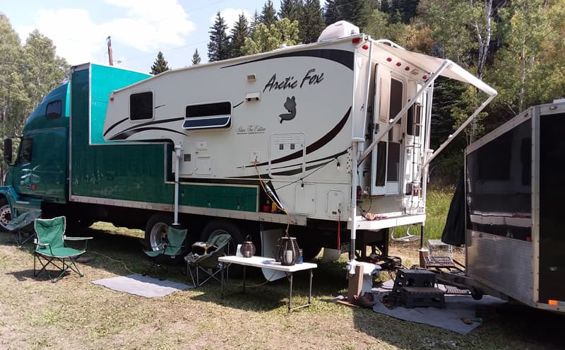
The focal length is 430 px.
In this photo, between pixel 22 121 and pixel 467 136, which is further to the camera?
pixel 22 121

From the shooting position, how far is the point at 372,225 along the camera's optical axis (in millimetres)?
5438

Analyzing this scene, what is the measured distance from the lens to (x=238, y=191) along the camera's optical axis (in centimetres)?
628

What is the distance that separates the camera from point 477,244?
4.98m

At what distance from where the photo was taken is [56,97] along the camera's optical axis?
9281 mm

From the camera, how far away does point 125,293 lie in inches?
226

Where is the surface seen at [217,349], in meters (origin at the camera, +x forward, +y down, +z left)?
(4.00, 1.63, 0.61)

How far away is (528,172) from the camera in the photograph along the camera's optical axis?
3947 mm

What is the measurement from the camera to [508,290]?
4.27 meters

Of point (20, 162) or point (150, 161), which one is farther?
point (20, 162)

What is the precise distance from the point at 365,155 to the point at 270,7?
44.3m

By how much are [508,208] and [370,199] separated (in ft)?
5.96

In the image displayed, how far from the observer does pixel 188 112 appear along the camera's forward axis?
6.94m

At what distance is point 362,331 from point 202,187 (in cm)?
343

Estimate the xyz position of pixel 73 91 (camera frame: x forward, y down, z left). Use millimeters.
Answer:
(8844, -1723, 4329)

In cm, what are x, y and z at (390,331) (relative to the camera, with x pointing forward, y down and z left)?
(443, 162, -112)

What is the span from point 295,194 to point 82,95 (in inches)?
216

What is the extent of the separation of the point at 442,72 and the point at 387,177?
5.32 ft

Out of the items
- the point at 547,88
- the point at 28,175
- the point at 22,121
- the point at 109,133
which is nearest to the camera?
the point at 109,133

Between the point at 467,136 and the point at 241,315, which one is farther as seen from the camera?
the point at 467,136

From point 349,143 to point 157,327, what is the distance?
3017 millimetres

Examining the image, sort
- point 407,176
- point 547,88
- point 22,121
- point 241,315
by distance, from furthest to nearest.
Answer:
point 22,121 → point 547,88 → point 407,176 → point 241,315

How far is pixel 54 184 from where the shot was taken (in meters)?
9.27
